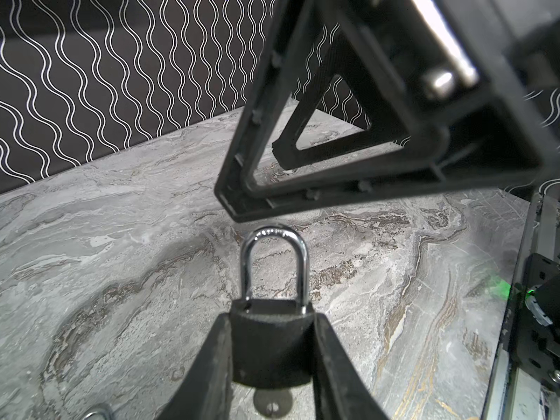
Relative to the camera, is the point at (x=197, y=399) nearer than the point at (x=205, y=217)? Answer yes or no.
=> yes
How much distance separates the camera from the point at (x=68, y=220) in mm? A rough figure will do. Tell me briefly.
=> Close to 387 mm.
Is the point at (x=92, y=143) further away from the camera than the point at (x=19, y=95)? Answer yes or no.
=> yes
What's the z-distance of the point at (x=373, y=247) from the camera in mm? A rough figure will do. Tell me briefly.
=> 390 mm or so.
